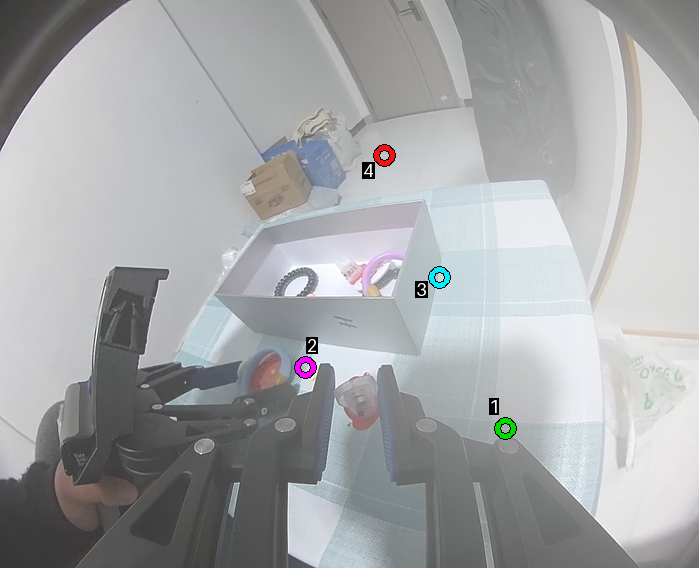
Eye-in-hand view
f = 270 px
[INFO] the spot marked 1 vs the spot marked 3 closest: the spot marked 1
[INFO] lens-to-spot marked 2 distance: 21.4 centimeters
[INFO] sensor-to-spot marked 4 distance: 150.0 centimeters
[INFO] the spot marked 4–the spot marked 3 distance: 156.8 centimeters
